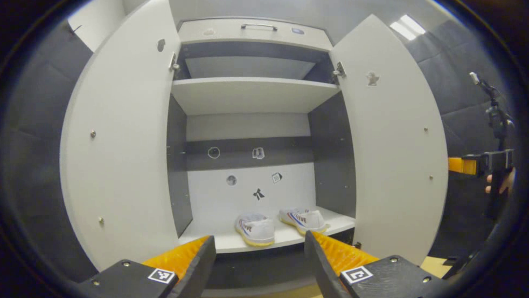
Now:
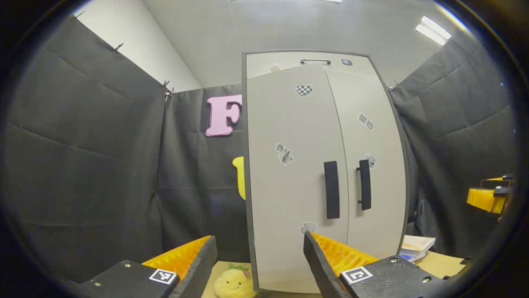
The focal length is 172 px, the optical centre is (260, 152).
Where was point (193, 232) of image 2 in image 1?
hidden
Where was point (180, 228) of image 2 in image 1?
hidden
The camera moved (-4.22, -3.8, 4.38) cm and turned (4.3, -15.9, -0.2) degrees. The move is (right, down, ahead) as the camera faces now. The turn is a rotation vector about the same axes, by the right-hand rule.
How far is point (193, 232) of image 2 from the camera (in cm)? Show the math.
Match in image 1: hidden, so can't triangulate
Depth by eye ≈ 80.4 cm
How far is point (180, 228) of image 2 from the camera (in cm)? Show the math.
Match in image 1: hidden, so can't triangulate
Depth by eye ≈ 80.8 cm
